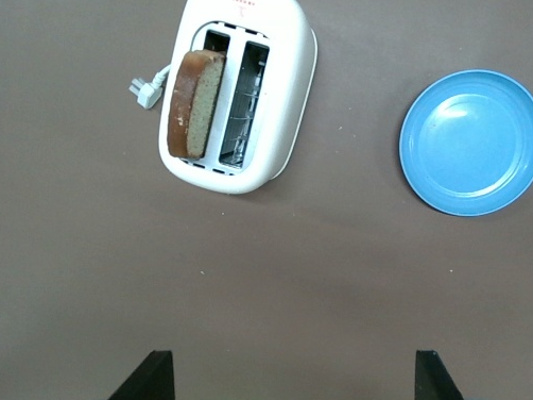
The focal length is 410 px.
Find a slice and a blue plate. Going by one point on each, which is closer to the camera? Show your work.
Slice: at (199, 76), depth ≈ 35.9 cm
Blue plate: at (473, 132), depth ≈ 56.9 cm
Compare the depths: 35.9 < 56.9
Answer: slice
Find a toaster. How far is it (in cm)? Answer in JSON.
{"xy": [241, 17], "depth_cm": 40.4}
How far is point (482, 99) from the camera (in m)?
0.56
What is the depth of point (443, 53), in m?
0.56
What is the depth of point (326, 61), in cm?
56.6
